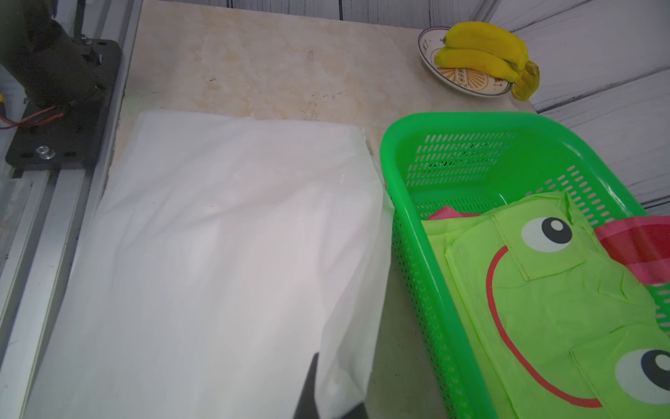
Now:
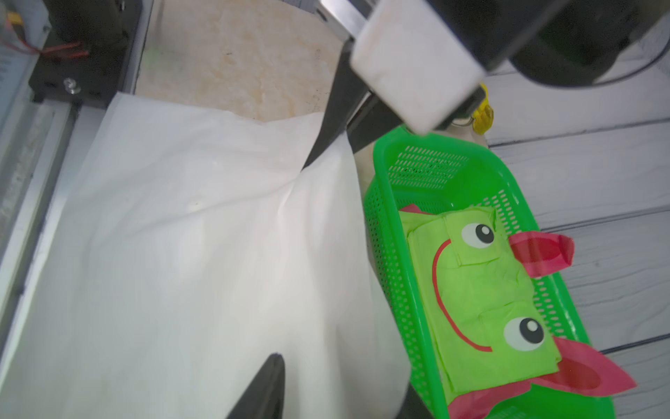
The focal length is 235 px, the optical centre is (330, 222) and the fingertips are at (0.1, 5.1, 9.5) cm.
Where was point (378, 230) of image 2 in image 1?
[403, 251]
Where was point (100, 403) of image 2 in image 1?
out of view
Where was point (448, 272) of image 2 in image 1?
[510, 293]
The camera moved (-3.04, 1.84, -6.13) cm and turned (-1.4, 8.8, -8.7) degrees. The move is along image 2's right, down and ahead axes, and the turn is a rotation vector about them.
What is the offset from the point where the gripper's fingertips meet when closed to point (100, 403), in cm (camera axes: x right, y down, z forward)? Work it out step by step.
Same point in image 1: out of view, so can't triangulate
Depth by eye ≈ 18.1 cm
Right of the camera ≈ -17.9 cm
Down from the camera ≈ 13.0 cm
Offset = (right, down, depth) - fingertips = (-17.9, 13.0, 18.1) - (0.1, 5.1, 9.5) = (-18.0, 7.9, 8.6) cm
Would the fingertips close on that exact spot? no
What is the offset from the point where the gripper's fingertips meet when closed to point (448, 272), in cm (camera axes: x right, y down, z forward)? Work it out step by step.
Same point in image 1: (510, 293)
Lens distortion: small
With the camera's turn undone = (510, 293) rotated by (1.4, -8.8, 8.7) degrees = (447, 302)
Shift in y = 302 - 272 = 30 px
Pixels from centre = 302 - 222 = 80 px
Depth = (focal length × move down - pixels from centre × move ahead) / shift = (235 × 1.84 - 80 × (-6.13)) / 30 = (432.4 - (-490.4)) / 30 = 922.8 / 30 = 30.8 cm
Right of the camera ≈ 15.5 cm
Down from the camera ≈ 6.2 cm
Offset = (right, down, depth) - fingertips = (15.5, 6.2, 30.8) - (0.1, 5.1, 9.5) = (15.4, 1.1, 21.3) cm
Would the fingertips close on that exact spot? no
